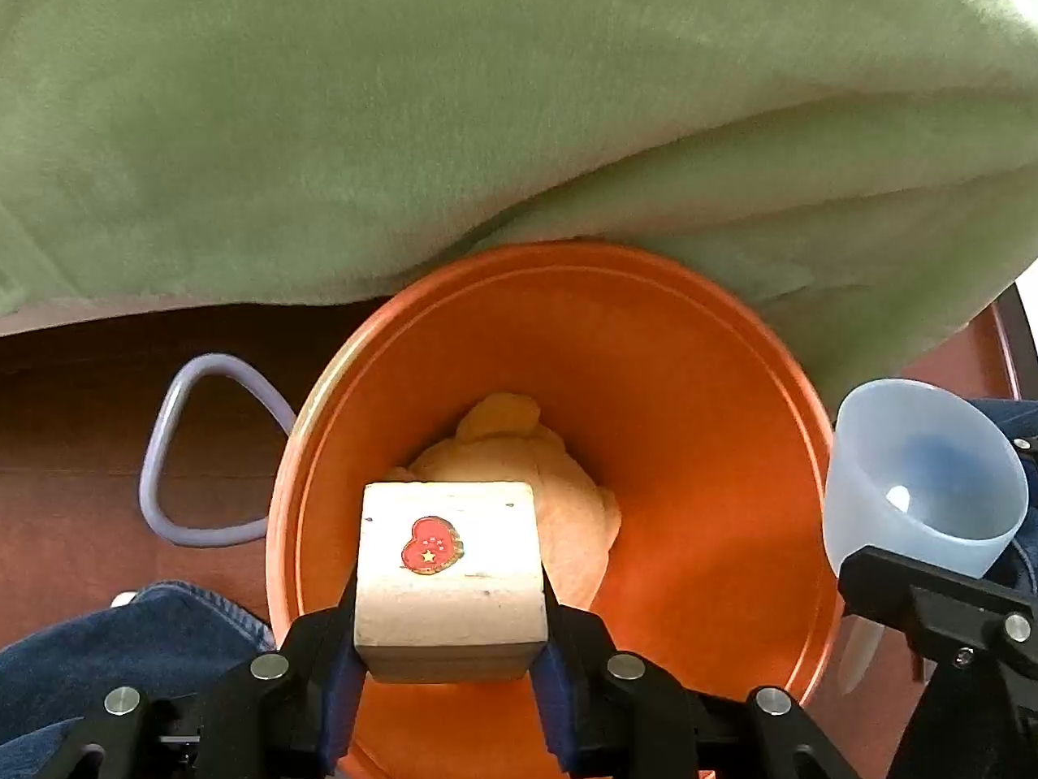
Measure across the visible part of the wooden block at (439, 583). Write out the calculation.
Real size ~ 3.4 cm
Edges: (356, 583), (542, 583)
Size in pixels = 542 - 356 = 186 px
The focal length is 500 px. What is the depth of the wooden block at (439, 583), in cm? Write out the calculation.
Depth = focal length * real size / size in pixels = 500 * 3.4 / 186 = 9.1 cm
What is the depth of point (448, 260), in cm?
17.9
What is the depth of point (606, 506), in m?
0.329
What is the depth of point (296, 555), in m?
0.162
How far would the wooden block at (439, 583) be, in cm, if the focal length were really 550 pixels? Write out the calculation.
Depth = focal length * real size / size in pixels = 550 * 3.4 / 186 = 10.1 cm
